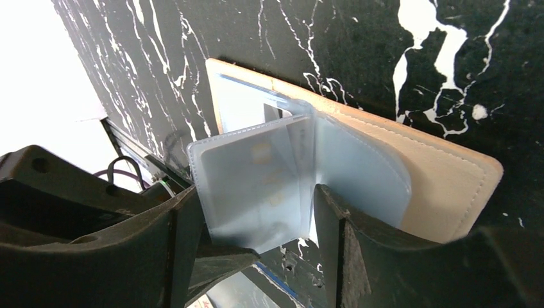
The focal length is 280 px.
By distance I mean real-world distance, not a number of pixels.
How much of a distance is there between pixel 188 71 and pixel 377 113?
0.154m

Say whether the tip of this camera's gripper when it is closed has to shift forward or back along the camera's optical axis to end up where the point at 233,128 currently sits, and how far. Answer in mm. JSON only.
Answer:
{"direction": "forward", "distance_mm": 30}

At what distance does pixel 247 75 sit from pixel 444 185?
109 mm

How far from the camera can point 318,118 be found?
12.6 centimetres

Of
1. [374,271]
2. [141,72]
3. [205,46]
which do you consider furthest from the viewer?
[141,72]

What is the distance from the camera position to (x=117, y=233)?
0.080 m

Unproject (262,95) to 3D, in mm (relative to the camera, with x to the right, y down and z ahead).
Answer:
(-5, -32, 143)

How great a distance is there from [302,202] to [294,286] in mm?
148

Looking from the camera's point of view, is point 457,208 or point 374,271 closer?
point 374,271

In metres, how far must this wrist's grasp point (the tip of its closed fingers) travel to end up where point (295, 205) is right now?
0.022

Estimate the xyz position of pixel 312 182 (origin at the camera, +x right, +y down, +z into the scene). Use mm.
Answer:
(21, 13, 146)

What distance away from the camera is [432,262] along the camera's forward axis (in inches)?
1.81

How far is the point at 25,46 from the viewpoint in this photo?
1.499 ft

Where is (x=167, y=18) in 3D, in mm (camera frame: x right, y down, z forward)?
(-75, -99, 197)

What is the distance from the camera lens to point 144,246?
7.9cm

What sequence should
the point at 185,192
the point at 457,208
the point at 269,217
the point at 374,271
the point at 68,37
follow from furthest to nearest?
the point at 68,37, the point at 269,217, the point at 185,192, the point at 457,208, the point at 374,271

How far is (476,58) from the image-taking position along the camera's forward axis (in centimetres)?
7.9

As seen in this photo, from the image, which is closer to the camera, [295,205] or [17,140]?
[295,205]

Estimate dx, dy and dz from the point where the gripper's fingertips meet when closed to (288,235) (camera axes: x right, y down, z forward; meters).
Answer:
(0.017, 0.028, 0.013)

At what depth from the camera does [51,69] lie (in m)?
0.488

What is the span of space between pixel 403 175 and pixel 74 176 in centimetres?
15.0

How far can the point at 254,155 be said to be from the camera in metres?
0.123

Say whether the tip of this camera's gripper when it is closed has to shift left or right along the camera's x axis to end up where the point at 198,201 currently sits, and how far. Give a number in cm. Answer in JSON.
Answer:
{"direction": "left", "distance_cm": 2.9}

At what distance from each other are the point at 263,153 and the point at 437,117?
0.069 m

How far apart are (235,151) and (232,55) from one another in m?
0.071

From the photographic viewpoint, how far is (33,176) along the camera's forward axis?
0.393ft

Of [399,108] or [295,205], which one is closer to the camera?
[399,108]
